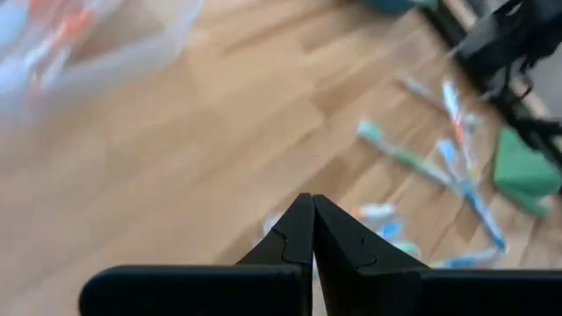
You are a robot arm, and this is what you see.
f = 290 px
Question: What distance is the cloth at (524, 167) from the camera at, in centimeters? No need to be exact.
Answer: ~49 cm

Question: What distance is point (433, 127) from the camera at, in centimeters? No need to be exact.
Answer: ~47 cm

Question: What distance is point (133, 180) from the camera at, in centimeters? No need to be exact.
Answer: ~26 cm

